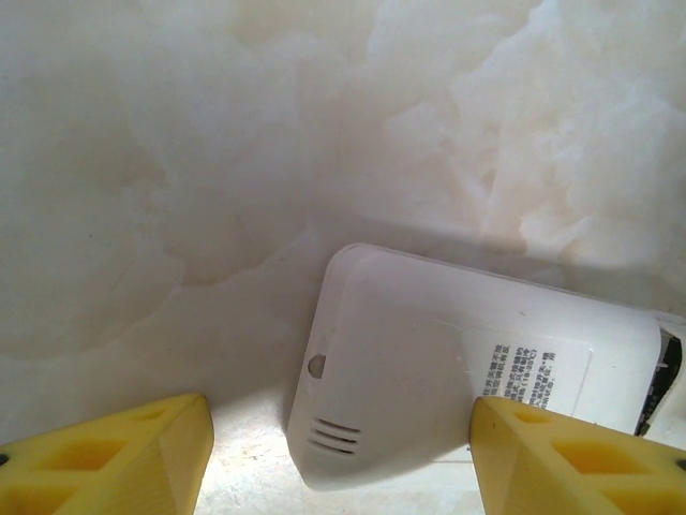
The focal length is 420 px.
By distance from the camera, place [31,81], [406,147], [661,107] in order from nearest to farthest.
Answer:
[31,81]
[406,147]
[661,107]

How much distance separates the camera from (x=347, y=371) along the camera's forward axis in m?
0.084

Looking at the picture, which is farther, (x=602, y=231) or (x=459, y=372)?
(x=602, y=231)

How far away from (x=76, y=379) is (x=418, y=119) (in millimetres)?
92

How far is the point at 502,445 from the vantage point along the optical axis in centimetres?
7.7

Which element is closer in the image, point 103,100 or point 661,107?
point 103,100

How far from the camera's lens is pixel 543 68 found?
0.347ft

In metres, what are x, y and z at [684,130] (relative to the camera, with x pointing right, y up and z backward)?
(0.105, 0.039, -0.125)

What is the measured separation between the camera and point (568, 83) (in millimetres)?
109

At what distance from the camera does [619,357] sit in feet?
0.350

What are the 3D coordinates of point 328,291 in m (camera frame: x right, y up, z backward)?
(-0.002, -0.006, -0.090)

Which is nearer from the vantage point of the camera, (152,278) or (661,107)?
(152,278)

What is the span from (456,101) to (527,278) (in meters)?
0.052

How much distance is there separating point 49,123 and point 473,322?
9.0 centimetres

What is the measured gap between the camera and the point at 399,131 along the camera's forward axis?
9.6 cm

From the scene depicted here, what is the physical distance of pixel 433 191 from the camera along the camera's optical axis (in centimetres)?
10.2

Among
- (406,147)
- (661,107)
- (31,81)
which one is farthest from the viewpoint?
(661,107)

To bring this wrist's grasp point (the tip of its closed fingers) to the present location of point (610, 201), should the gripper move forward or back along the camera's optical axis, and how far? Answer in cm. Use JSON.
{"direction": "forward", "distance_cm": 2.7}

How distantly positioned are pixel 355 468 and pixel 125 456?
45 millimetres

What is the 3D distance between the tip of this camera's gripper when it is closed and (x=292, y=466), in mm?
22

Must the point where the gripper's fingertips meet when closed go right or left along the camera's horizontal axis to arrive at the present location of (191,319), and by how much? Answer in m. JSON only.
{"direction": "left", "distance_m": 0.031}

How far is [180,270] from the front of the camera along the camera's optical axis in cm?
8.6

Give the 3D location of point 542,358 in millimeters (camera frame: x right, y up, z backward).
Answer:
(49, -23, -98)

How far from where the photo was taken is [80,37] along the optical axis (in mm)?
74

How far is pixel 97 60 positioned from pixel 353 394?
0.259 ft

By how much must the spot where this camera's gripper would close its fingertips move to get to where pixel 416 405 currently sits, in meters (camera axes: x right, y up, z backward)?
(0.016, 0.004, 0.005)

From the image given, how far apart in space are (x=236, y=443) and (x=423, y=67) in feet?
0.316
